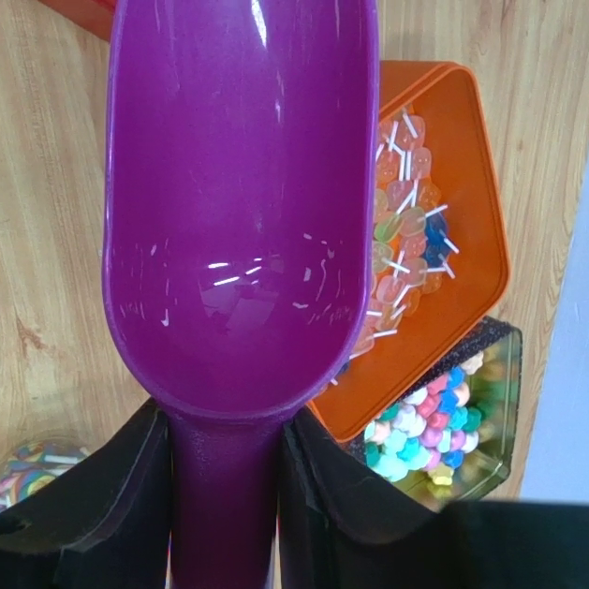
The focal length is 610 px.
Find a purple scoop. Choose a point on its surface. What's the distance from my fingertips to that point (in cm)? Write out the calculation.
Where the fingertips would meet: pixel (219, 404), depth ~ 14.9 cm
Purple scoop: pixel (236, 212), depth ~ 10.5 cm
Forward = object depth - fingertip depth = 10.5 - 14.9 = -4.4 cm
Right of the fingertips ~ 0.3 cm
Down from the fingertips ~ -3.8 cm
Straight-line distance = sqrt(forward**2 + right**2 + down**2) = sqrt((-4.4)**2 + 0.3**2 + (-3.8)**2) = 5.8 cm
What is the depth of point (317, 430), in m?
0.114
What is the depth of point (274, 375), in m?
0.106
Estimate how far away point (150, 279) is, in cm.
10.6
